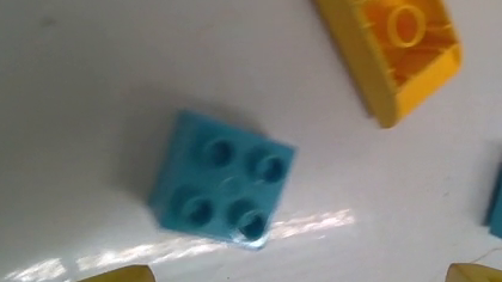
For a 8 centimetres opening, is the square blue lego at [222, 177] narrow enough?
yes
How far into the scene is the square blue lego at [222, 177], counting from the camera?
12.7 centimetres
